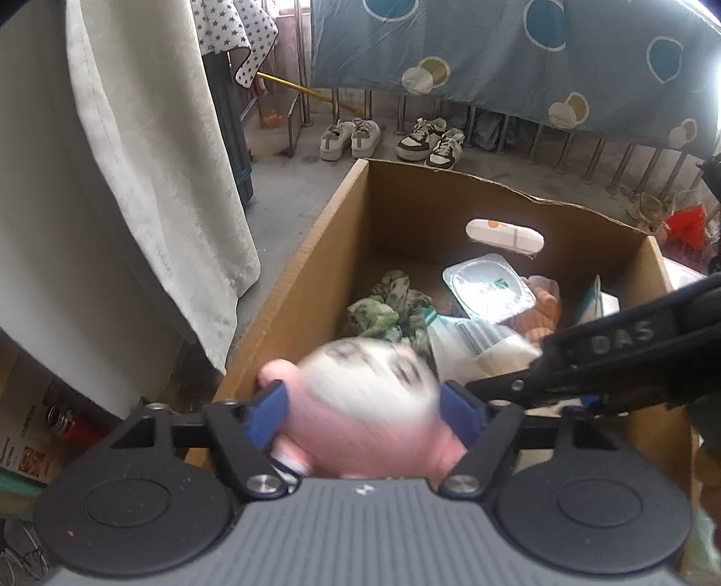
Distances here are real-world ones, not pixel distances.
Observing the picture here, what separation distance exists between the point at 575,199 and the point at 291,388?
55.19 inches

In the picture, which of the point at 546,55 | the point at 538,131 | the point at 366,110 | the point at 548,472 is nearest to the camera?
the point at 548,472

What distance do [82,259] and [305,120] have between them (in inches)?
48.95

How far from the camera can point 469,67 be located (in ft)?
3.19

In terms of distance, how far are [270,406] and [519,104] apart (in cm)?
137.5

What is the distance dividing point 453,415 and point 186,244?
56.9 cm

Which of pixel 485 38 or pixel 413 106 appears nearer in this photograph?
pixel 485 38

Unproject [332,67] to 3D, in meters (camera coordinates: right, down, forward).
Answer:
(-0.125, -0.959, 1.101)

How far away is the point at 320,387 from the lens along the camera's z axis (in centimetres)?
13.2

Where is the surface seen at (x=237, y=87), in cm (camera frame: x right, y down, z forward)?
(-34.3, -59.5, 72.6)

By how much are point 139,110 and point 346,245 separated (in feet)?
1.33

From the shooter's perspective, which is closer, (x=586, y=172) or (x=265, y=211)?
(x=265, y=211)

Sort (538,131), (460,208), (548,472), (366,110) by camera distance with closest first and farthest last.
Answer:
(548,472)
(460,208)
(538,131)
(366,110)

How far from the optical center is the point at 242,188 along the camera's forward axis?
931 millimetres

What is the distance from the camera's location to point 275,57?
1161 millimetres

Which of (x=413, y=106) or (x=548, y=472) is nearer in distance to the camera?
(x=548, y=472)

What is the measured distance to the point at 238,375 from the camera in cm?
16.1

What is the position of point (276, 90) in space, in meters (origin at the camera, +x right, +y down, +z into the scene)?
(-0.383, -0.947, 1.225)

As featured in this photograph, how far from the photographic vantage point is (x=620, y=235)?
0.24 m

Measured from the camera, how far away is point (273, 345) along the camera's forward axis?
0.603 ft

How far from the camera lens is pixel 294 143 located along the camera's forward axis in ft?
4.01

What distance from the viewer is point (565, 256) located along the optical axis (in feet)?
0.93

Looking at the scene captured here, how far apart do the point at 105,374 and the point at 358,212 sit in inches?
21.44
